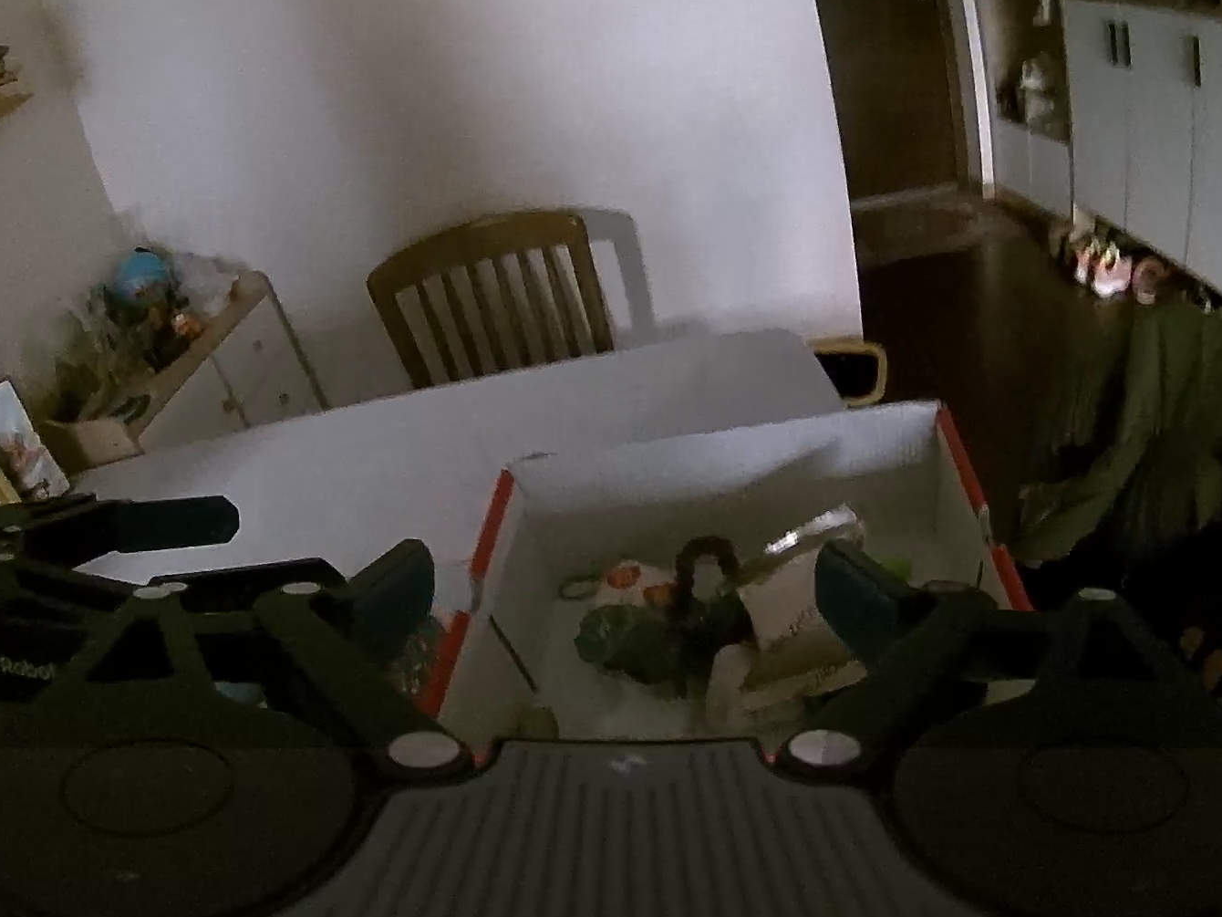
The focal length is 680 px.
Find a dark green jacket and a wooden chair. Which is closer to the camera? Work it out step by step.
Dark green jacket: at (1180, 435), depth ≈ 48.9 cm
Wooden chair: at (496, 307), depth ≈ 135.3 cm
Comparison: 48.9 < 135.3
Closer: dark green jacket
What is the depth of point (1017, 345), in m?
1.808
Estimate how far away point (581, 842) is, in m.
0.045
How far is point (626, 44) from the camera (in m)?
1.173
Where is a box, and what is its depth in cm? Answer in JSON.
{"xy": [724, 472], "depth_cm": 41.5}
